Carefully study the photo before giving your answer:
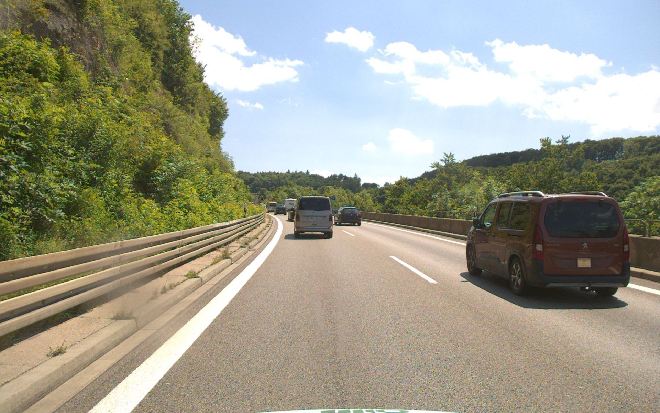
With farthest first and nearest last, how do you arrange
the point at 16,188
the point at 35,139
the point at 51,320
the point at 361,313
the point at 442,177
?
the point at 442,177, the point at 35,139, the point at 16,188, the point at 361,313, the point at 51,320

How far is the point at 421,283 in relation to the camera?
11.3 meters

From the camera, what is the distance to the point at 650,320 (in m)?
7.76

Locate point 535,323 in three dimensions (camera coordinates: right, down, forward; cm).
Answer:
(270, 154, 750)

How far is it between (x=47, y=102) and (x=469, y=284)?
29.3 feet

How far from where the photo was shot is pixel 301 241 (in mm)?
24090

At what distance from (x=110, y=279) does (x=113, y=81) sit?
14882mm

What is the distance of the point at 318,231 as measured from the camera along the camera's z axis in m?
25.7

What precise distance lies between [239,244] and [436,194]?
3753 centimetres

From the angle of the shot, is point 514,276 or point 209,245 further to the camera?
point 209,245

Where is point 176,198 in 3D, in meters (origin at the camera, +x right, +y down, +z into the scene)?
(-5.26, -0.14, 18.37)

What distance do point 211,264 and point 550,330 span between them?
8.16 metres

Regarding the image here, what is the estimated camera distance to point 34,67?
1295cm

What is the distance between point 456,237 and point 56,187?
20.8 m

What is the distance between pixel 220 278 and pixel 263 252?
6726 millimetres

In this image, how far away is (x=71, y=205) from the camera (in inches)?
433

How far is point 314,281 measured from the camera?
11.3 metres

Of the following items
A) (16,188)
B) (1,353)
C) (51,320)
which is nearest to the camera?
(1,353)

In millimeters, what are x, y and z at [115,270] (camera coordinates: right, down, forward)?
(-3117, 909, 7862)

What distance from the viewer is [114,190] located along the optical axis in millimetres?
13112

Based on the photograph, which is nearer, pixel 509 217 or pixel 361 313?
pixel 361 313

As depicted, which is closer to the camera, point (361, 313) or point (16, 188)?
point (361, 313)

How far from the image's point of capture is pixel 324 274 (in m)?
12.4
